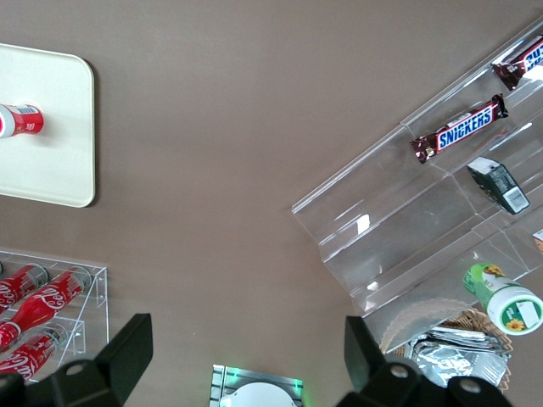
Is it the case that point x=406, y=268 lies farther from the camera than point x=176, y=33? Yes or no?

yes

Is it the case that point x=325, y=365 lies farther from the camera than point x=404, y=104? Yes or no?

yes

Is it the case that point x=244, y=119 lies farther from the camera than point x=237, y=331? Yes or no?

no

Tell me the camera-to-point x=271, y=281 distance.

25.6 inches

